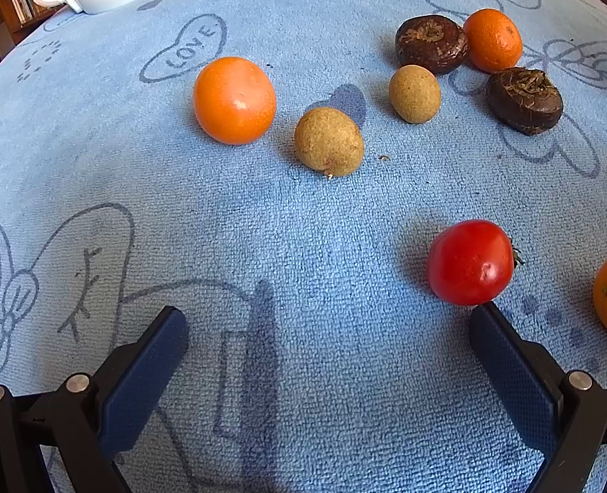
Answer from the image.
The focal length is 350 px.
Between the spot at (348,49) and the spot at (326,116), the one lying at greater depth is the spot at (348,49).
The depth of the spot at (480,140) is 14.0 centimetres.
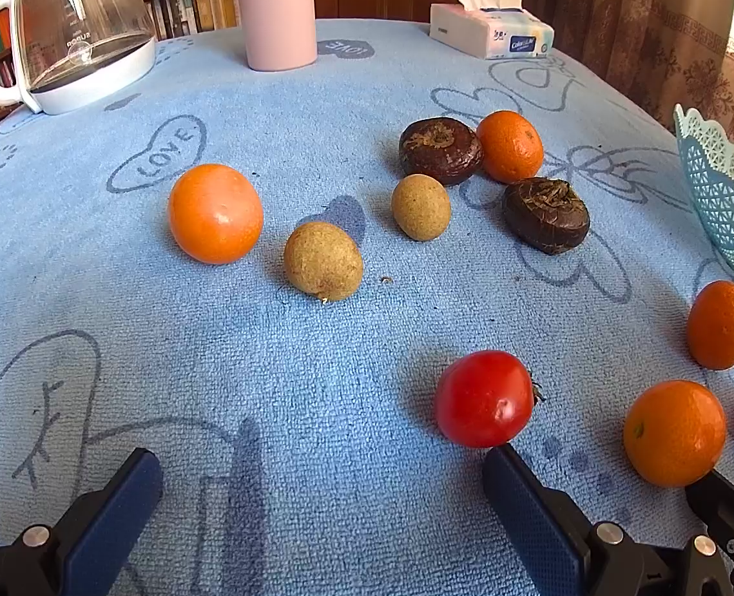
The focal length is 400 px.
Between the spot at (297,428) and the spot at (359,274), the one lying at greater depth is the spot at (359,274).
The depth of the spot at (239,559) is 8.2 centimetres.
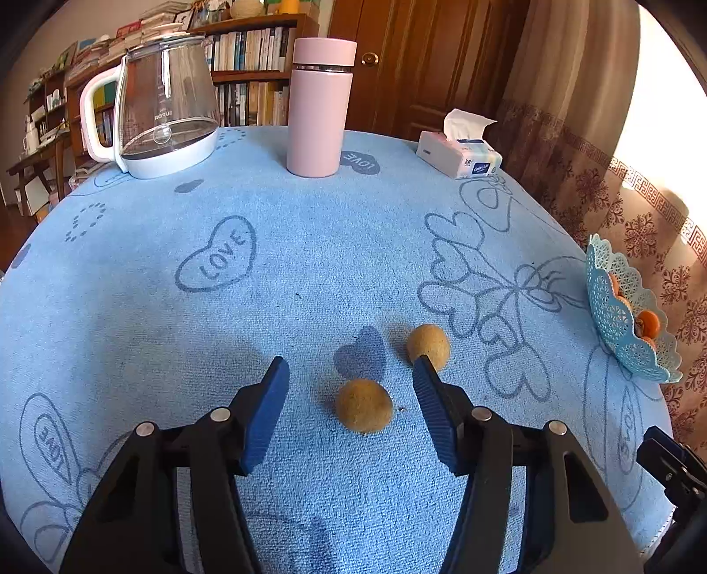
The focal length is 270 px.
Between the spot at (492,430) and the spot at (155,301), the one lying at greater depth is the spot at (155,301).
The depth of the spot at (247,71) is 76.7 centimetres.
